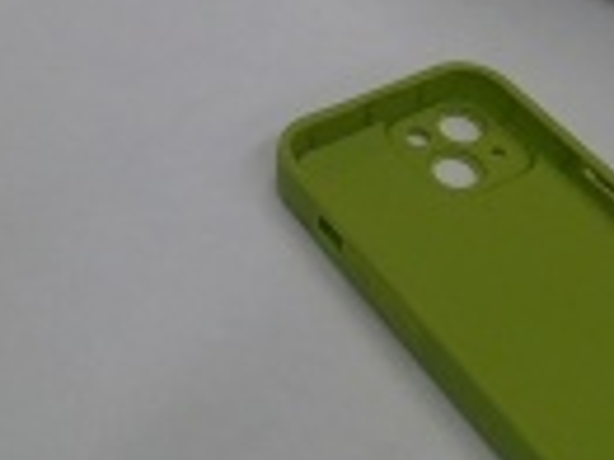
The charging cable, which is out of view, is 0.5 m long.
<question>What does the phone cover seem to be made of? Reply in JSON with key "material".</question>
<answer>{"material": "silicone or soft plastic"}</answer>
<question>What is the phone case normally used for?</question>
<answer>Protecting a phone</answer>
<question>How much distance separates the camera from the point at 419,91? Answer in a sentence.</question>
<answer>Along the camera's viewing axis, the point at 419,91 is 29.1 centimetres out.</answer>
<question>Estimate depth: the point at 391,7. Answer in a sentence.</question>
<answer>The estimated depth of the point at 391,7 from the camera is 33.0 centimetres.</answer>
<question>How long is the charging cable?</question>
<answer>The charging cable is 0.5 m long.</answer>
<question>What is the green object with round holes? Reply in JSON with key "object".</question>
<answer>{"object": "phone case"}</answer>
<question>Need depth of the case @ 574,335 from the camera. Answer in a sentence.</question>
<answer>The case @ 574,335 appears at a camera distance of 24.9 centimetres.</answer>
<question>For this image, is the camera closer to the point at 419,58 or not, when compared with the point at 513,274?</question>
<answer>no</answer>
